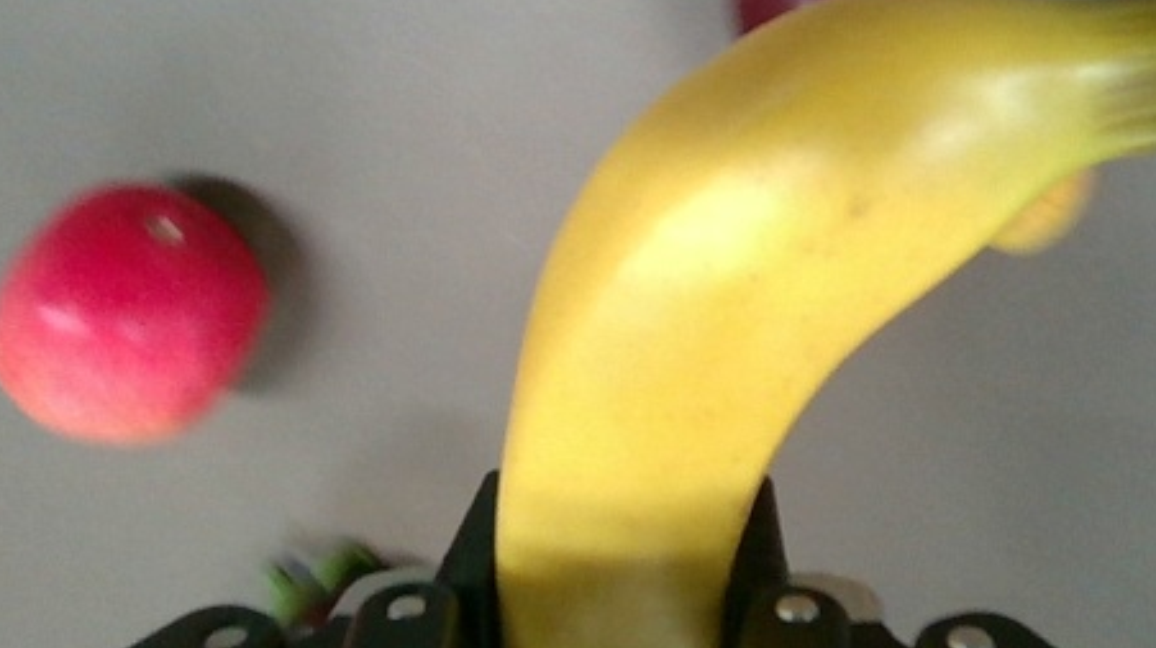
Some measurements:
### Quick one: depth of the yellow banana seen at (870, 137)? Give it in millimeters. Answer in JSON.
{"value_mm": 104}

### For my lab report, what is the width of the pinkish-red round fruit seen at (129, 311)? Give it in millimeters. Answer in JSON.
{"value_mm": 71}

